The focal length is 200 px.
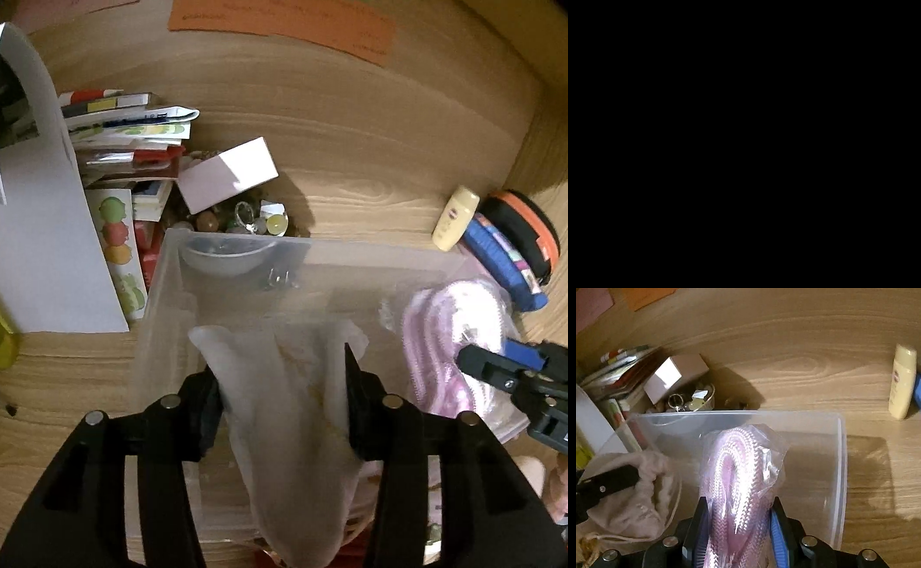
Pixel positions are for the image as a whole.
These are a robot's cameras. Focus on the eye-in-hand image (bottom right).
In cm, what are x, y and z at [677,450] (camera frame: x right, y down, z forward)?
(-9.8, 3.0, 26.8)

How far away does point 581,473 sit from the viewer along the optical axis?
0.486 ft

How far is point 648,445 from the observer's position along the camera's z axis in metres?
0.269

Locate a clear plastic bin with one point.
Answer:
(841, 445)

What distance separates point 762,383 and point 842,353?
12.9 centimetres

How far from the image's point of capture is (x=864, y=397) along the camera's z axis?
27.4cm

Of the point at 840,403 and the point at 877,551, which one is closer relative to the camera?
the point at 877,551

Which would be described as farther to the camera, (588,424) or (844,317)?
(588,424)

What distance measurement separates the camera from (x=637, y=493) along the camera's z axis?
154 millimetres

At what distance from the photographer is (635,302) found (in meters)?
0.243

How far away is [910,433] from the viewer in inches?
8.11

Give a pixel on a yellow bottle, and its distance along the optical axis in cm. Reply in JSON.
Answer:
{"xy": [903, 383], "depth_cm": 19.5}

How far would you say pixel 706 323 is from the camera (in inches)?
10.23

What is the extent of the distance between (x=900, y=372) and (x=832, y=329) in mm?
102

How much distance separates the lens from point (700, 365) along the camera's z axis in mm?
286

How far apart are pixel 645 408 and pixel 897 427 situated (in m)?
0.360

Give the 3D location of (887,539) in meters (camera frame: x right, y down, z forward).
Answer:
(0.124, 0.091, 0.125)

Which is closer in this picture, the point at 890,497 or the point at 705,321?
the point at 890,497

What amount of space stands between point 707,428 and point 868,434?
196 millimetres

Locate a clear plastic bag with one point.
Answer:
[737,485]
